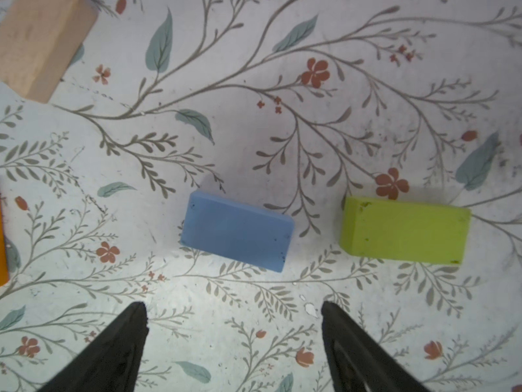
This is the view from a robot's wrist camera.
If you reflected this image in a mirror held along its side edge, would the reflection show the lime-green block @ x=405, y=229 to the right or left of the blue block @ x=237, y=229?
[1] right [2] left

2

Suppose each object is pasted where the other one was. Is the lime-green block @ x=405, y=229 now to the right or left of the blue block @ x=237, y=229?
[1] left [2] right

1

